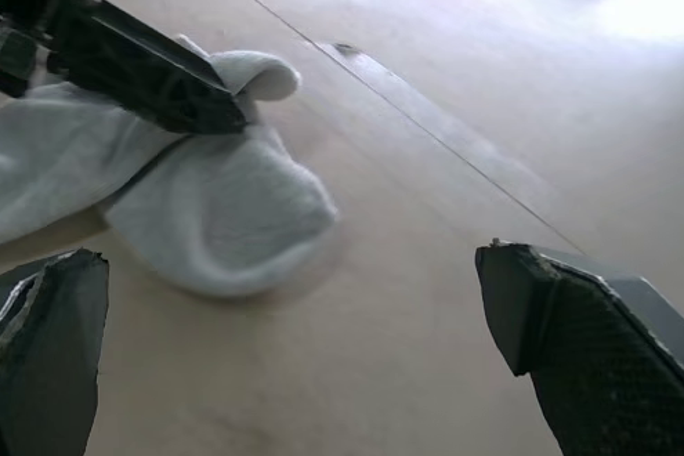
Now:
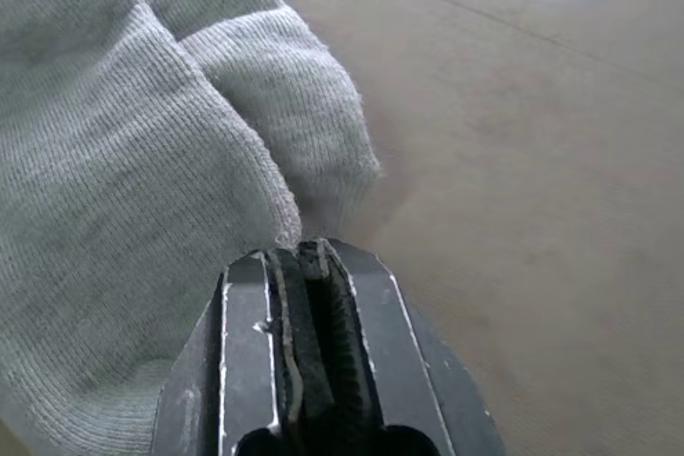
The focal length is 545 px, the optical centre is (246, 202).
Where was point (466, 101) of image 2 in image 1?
[424, 266]
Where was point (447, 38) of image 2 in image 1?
[421, 223]
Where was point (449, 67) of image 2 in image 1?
[418, 241]
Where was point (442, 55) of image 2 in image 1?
[416, 233]
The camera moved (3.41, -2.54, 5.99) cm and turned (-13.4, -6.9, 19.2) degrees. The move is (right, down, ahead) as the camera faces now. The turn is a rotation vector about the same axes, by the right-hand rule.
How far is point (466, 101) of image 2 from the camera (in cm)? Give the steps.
Same point in image 1: (424, 266)
Lens distortion: small
Without the rotation = (424, 266) rotated by (13.4, 6.9, -19.2) degrees = (492, 62)
Disparity in y = 62 - 101 = -39 px
Pixels from centre = 62 - 202 = -140 px
Depth = (focal length * move down - pixels from centre * move ahead) / disparity = (545 * (-2.54) - (-140) * 5.99) / (-39) = (-1384.3 - (-838.6)) / (-39) = -545.7 / (-39) = 14.0 cm
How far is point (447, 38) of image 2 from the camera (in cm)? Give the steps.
Same point in image 1: (421, 223)
Lens distortion: small
Without the rotation = (421, 223) rotated by (13.4, 6.9, -19.2) degrees = (477, 18)
Disparity in x = 477 - 447 = 30 px
Pixels from centre = 477 - 246 = 231 px
Depth = (focal length * move right - pixels from centre * move ahead) / disparity = (545 * 3.41 - 231 * 5.99) / 30 = (1858.45 - 1383.69) / 30 = 474.76 / 30 = 15.8 cm
